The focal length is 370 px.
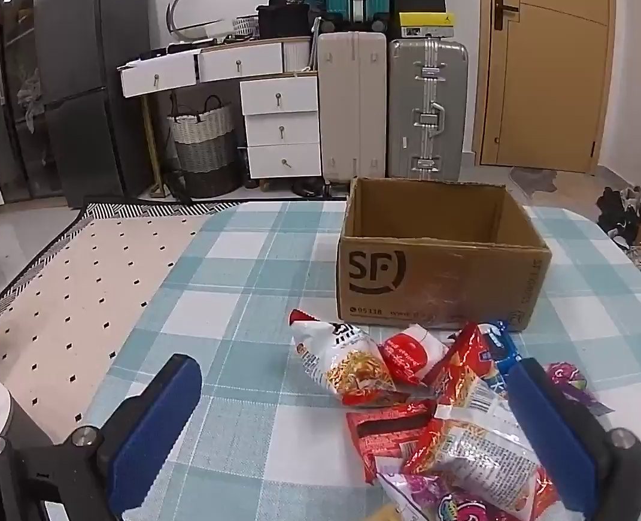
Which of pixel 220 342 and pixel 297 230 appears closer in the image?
pixel 220 342

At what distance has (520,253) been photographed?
377 mm

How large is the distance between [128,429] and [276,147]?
223.1 centimetres

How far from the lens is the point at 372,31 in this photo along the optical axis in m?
1.791

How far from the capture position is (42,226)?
2.329 metres

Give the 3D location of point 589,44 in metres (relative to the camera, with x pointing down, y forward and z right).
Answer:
(-1.816, 2.063, 2.184)

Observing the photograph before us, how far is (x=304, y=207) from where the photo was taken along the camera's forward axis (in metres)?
0.789

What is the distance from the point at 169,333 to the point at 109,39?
212.3 cm

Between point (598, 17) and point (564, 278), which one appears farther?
point (598, 17)

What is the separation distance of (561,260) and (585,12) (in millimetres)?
2970

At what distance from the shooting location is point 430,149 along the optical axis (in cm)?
205.8

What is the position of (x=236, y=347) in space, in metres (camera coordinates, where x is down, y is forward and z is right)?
(0.110, 0.454, -0.108)

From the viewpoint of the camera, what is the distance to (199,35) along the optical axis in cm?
203.4

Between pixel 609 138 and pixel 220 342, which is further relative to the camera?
pixel 609 138

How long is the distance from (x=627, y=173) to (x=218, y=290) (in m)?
3.439

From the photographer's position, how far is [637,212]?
1843mm

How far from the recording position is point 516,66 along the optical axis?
2.302 metres

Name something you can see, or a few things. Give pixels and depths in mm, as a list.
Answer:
- checked desk (245,259): 627 mm
- open cardboard box (443,259): 400 mm
